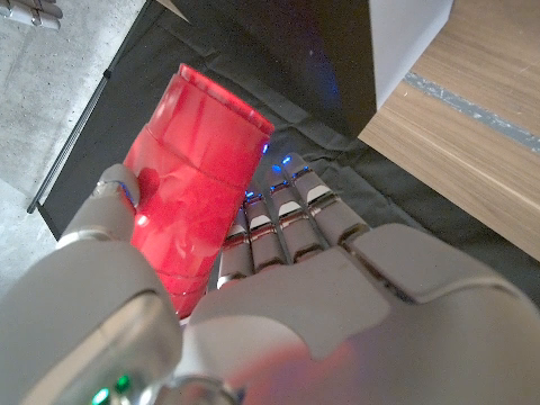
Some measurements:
Looking through the camera, point (x=523, y=61) is about 151 mm away.
As for point (x=455, y=228) and point (x=109, y=55), the farther away is point (x=109, y=55).
The camera sees point (x=512, y=187) at a depth of 275 mm.
Point (x=172, y=48) is at a depth of 703 mm.
